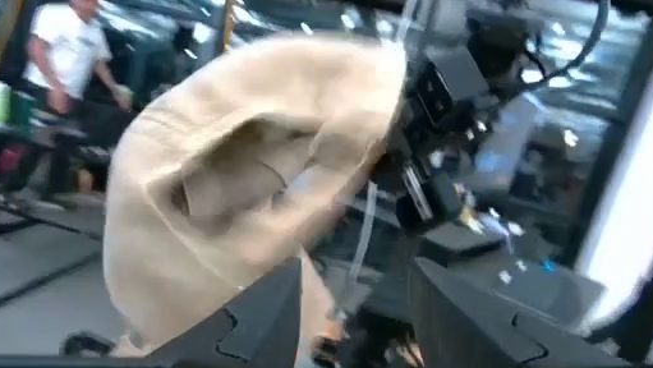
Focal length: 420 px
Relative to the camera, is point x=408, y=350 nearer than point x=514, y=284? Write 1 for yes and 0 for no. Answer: 1
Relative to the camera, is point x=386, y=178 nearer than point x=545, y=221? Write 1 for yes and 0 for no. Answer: 1
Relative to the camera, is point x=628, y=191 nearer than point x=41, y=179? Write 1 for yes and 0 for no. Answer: 1
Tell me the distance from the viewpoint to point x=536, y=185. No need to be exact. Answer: 3.4m
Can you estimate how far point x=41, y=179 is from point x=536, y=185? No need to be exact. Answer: 4.3m
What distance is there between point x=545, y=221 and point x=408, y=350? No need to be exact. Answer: 3.2m
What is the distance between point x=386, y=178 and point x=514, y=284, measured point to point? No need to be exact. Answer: 1.0m
